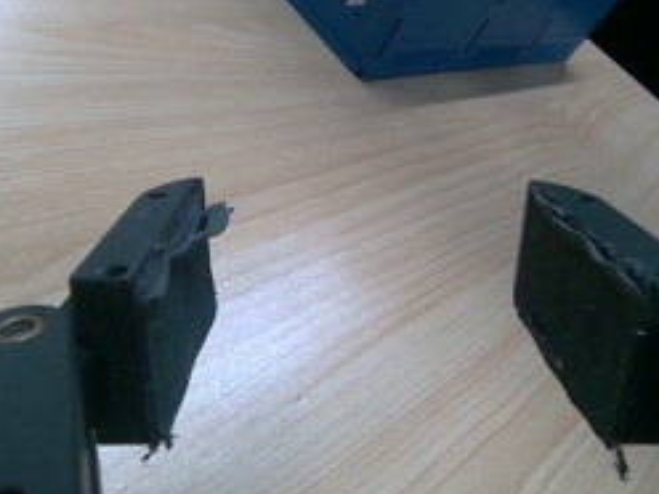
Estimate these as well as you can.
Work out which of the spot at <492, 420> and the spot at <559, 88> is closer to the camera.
the spot at <492, 420>
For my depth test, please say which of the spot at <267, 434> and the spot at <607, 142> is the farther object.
the spot at <607, 142>
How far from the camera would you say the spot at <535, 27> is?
38.7 cm
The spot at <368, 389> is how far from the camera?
19.2 cm
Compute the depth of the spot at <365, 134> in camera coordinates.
28.4 cm
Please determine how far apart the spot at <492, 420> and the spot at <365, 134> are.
14.7 cm
